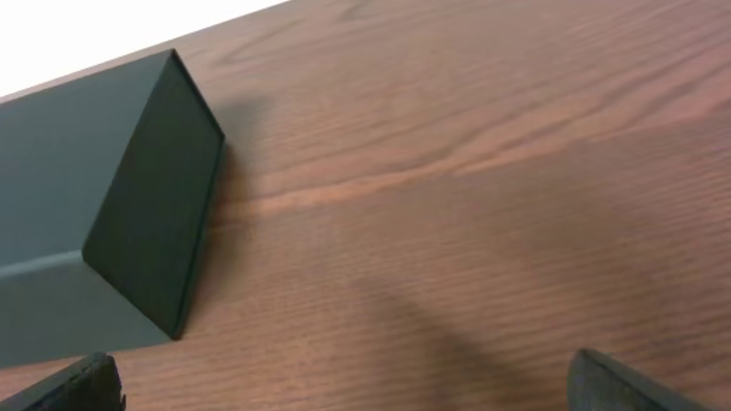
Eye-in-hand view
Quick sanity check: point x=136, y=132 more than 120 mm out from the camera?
yes
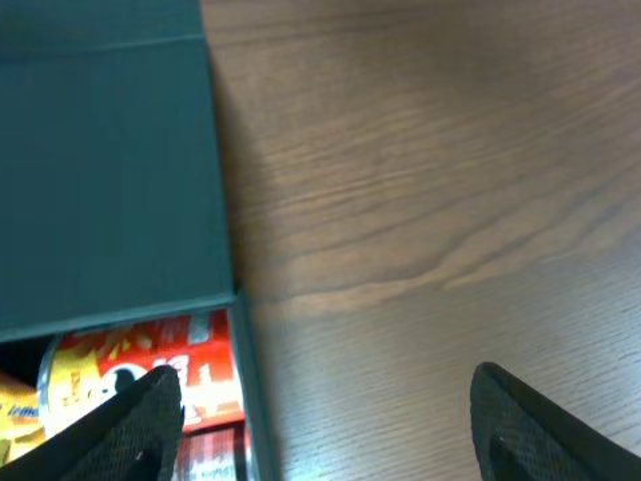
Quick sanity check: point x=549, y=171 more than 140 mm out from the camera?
yes
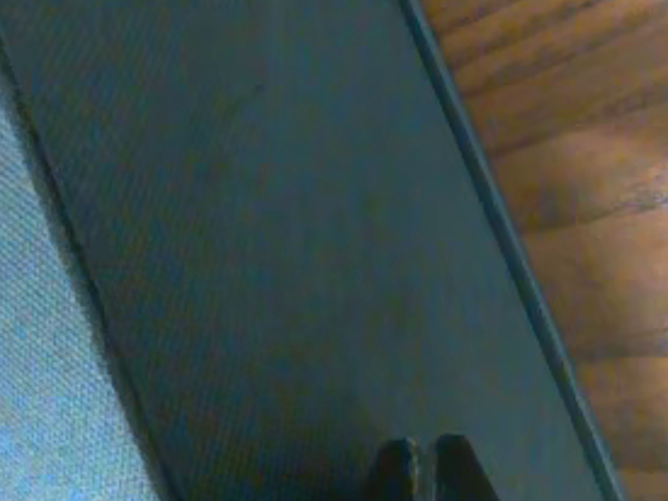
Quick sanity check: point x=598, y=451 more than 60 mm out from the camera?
yes
